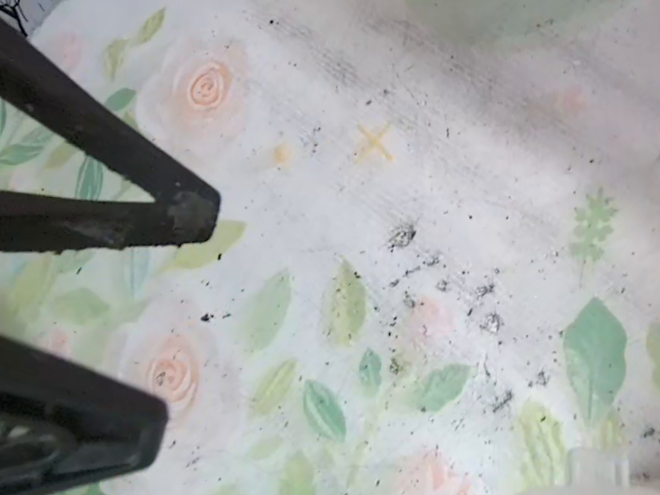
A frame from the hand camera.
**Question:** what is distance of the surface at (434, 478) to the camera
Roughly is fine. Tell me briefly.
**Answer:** Looks like 12 inches.

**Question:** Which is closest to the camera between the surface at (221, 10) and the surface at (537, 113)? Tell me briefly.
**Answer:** Looks like the surface at (537, 113).

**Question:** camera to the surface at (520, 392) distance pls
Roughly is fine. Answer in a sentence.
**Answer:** The surface at (520, 392) sits about 11 inches away.

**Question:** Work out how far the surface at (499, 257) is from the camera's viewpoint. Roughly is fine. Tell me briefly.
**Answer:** Close to 12 inches.

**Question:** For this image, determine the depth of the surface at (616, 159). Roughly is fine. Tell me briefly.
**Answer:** Close to 11 inches.

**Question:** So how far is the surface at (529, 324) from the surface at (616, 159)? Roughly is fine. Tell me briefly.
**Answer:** ~4 inches

